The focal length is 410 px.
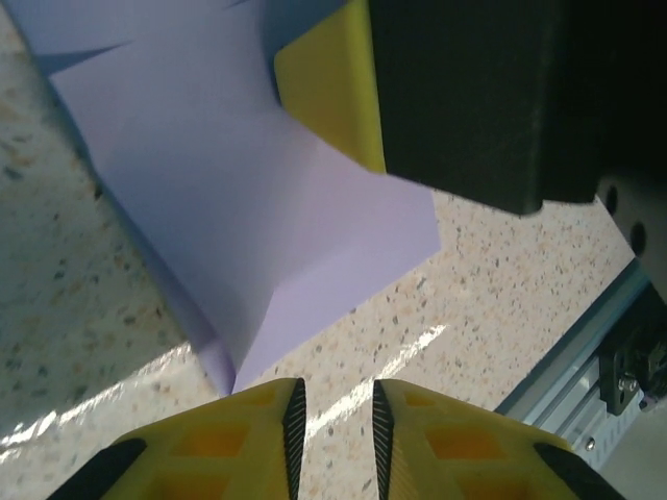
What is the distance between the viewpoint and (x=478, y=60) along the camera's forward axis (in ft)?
0.233

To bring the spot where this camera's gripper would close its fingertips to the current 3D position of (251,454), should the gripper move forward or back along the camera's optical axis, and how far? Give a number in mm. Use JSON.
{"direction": "back", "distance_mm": 33}

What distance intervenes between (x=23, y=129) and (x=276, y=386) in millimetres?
73

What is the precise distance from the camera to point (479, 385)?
0.199 m

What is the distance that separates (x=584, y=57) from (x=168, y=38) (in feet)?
0.284

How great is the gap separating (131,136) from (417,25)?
66 millimetres

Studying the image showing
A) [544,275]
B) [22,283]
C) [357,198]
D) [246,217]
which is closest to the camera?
[22,283]

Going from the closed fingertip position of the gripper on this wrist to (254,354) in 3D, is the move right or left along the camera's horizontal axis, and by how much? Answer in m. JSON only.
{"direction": "left", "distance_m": 0.025}

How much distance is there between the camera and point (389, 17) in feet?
0.237

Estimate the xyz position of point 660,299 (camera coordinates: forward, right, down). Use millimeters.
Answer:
(297, 242, 37)

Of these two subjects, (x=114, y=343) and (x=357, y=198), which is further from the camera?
(x=357, y=198)

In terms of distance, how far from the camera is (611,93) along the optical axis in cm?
7.3

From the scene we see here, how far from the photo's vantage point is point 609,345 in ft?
0.901

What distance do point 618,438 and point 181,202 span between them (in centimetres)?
39.7

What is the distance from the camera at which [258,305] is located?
120 millimetres

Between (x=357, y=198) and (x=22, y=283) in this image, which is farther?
(x=357, y=198)

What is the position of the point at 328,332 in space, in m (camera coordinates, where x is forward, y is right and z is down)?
(0.138, -0.002, 0.028)

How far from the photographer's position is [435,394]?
8.0 cm

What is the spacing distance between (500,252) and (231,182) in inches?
5.13

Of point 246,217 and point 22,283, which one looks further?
point 246,217

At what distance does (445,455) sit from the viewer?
0.069m

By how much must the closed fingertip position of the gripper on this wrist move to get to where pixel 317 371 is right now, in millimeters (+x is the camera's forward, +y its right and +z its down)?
(45, -7, 7)

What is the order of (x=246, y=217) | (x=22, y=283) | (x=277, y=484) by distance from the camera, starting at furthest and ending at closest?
(x=246, y=217) → (x=22, y=283) → (x=277, y=484)

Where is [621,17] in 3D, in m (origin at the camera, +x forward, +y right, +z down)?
(0.068, 0.049, -0.039)

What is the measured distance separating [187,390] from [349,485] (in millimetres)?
86

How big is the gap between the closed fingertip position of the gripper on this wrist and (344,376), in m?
0.054

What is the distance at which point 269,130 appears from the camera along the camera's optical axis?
11.1cm
